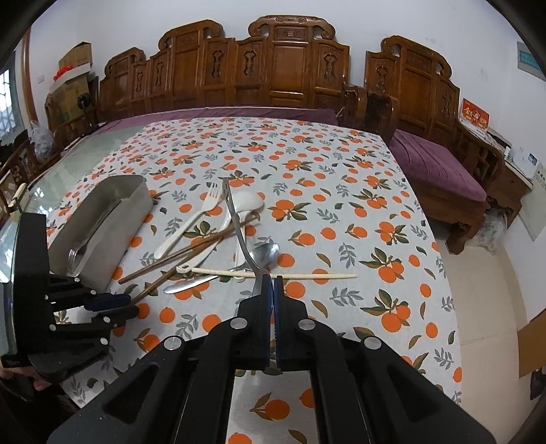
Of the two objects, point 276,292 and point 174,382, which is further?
point 276,292

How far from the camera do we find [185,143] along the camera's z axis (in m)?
0.493

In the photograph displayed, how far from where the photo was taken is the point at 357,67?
0.918m

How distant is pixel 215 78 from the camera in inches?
42.16

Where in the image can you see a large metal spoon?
(235,221)

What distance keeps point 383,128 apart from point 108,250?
870mm

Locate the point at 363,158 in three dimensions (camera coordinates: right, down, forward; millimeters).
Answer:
(219, -171, 448)

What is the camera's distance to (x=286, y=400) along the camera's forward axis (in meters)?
0.146

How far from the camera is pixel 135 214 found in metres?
0.270

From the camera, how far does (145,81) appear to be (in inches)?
43.68

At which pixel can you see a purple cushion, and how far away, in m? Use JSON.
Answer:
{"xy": [433, 167], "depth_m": 0.649}

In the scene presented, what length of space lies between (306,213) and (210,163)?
0.782ft

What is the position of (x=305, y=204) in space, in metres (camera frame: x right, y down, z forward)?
(0.052, -0.041, 0.325)

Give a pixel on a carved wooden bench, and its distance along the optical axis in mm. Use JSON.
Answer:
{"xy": [290, 68], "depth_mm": 977}

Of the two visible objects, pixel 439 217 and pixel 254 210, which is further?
pixel 439 217

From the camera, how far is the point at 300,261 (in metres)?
0.254

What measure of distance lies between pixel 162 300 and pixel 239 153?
34.7 cm

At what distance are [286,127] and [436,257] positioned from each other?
0.508 meters

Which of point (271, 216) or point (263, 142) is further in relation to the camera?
point (263, 142)

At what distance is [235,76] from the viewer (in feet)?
3.454
